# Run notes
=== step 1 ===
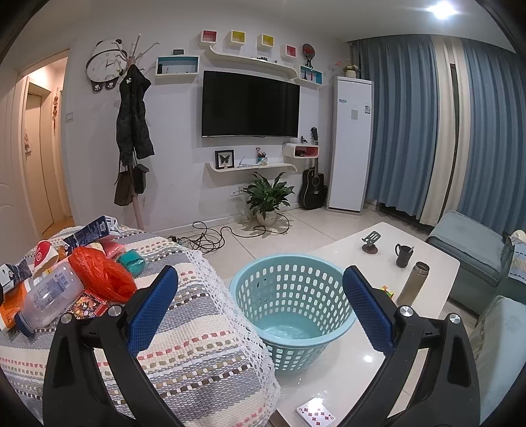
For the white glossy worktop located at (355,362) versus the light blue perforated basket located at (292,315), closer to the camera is the white glossy worktop.
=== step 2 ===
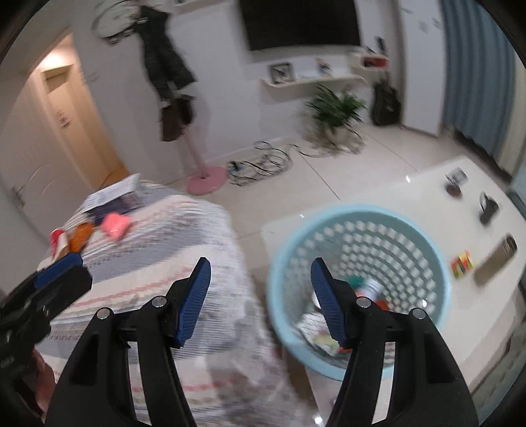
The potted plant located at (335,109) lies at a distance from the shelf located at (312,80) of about 31.3 cm.
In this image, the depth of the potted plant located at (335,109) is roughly 137.3 cm.
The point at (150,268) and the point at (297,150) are 167.2 cm apart.
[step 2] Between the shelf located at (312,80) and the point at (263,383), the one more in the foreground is the point at (263,383).
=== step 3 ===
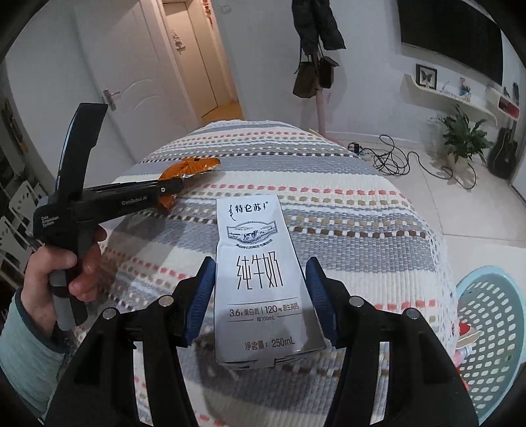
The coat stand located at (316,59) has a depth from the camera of 92.2 cm.
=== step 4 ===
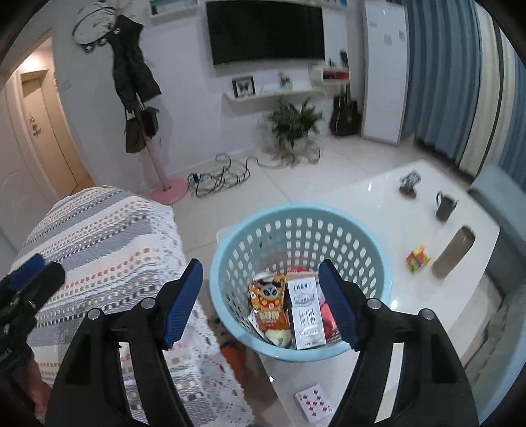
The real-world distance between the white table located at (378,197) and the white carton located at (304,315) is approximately 64.3 cm.
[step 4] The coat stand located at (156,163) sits 140.3 cm from the camera.
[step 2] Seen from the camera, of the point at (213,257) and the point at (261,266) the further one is the point at (261,266).
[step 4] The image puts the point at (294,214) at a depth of 38.2 cm.
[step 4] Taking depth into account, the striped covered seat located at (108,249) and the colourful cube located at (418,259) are 73.0 cm apart.
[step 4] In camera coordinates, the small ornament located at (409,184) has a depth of 71.2 cm.
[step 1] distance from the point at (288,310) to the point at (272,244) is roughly 123.6 cm
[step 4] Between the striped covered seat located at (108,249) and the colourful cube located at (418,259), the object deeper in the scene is the colourful cube.
